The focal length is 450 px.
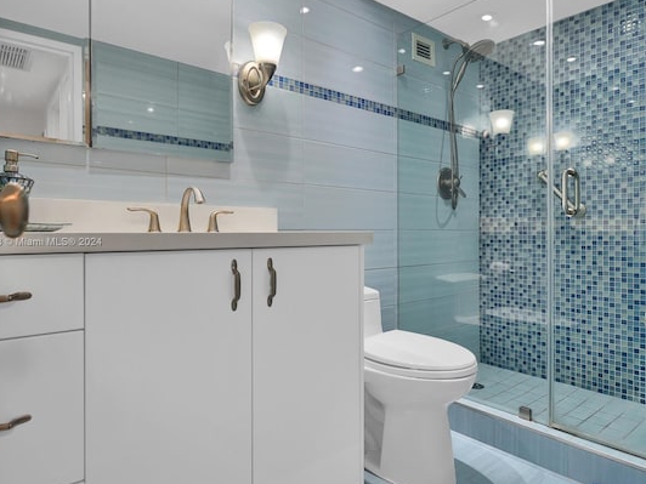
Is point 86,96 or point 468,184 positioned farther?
point 468,184

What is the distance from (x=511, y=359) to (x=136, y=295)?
1.94m

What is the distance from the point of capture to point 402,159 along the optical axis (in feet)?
8.23

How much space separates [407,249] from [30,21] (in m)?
1.88

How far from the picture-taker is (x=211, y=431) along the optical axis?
110 cm

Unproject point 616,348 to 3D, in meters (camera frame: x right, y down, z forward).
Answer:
(1.30, 0.47, 1.97)

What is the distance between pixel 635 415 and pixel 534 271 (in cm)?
72

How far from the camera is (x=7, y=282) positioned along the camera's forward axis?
862mm

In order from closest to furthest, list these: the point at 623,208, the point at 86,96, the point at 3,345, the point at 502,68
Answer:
the point at 3,345 < the point at 86,96 < the point at 623,208 < the point at 502,68

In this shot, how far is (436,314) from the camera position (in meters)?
2.47

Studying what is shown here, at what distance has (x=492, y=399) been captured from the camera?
2.14 metres

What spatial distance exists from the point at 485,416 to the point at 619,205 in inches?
43.3

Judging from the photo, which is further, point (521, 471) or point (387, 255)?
point (387, 255)

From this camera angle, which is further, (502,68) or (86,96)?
(502,68)

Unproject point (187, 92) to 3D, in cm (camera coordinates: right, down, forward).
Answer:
(-52, -57, 175)

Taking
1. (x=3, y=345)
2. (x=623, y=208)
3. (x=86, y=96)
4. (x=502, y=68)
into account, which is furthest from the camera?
(x=502, y=68)

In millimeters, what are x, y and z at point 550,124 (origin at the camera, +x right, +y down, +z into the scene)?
(1057, -546, 2072)

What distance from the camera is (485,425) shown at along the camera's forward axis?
2.04 metres

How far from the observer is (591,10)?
1.99m

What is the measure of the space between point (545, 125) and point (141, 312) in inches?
76.1

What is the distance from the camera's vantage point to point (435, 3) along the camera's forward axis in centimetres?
236

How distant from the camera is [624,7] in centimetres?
193

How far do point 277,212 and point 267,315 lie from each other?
0.86 metres
